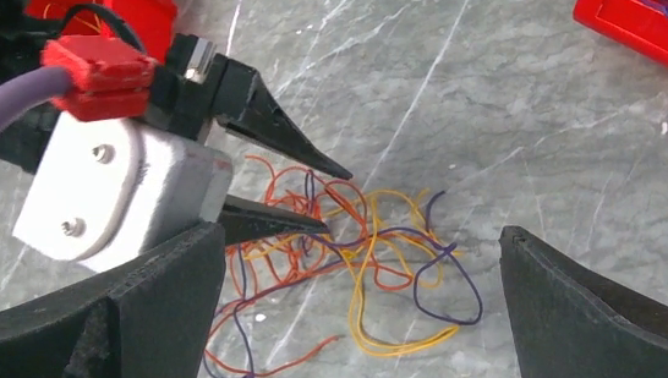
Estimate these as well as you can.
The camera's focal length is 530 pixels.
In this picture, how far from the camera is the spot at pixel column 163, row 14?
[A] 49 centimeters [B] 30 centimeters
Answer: [A]
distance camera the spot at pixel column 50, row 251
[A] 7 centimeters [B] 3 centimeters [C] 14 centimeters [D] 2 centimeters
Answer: [C]
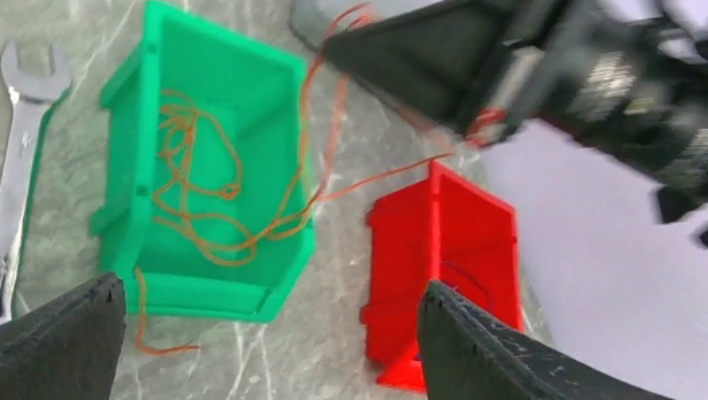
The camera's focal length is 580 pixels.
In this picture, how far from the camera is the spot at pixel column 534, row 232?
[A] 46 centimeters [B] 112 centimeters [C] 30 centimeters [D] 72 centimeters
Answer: [D]
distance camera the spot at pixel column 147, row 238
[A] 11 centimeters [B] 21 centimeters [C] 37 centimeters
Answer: [C]
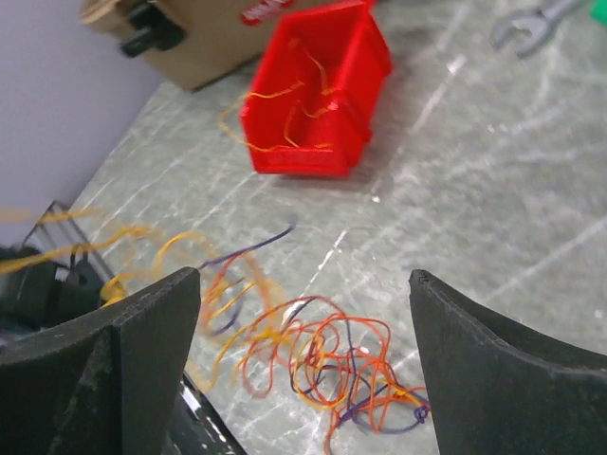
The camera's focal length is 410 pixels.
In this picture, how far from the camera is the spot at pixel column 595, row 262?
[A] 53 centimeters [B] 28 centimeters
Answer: [B]
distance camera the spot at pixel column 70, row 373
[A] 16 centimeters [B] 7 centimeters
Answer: [B]
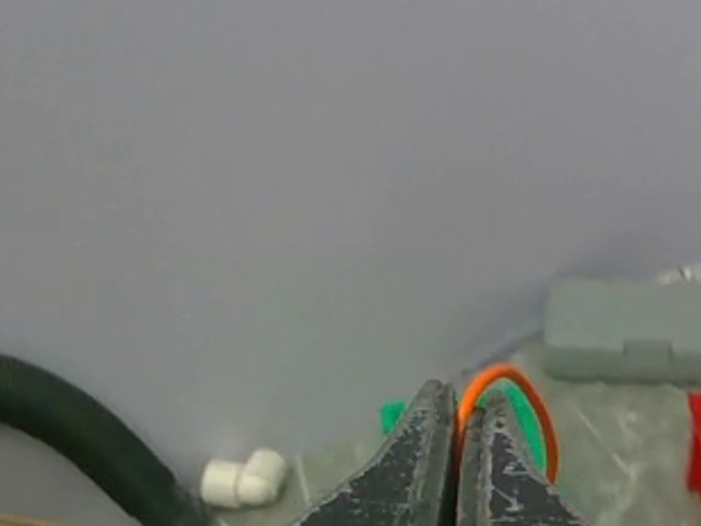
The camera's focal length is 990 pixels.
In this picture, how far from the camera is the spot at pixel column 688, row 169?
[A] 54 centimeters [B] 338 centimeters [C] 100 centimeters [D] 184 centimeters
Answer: [C]
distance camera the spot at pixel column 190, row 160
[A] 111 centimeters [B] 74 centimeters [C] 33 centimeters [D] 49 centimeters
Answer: [B]
